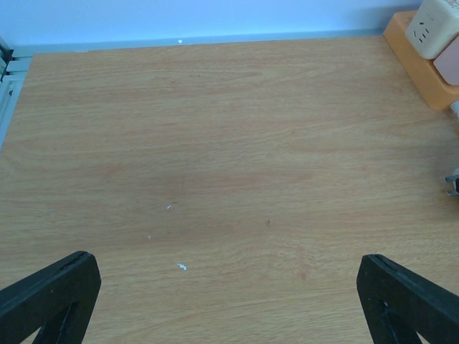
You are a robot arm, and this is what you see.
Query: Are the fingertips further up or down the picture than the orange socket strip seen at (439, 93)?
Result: down
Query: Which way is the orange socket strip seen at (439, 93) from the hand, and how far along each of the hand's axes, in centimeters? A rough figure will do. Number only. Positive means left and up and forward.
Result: [-25, 1, 28]
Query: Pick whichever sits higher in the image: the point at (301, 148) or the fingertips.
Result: the point at (301, 148)
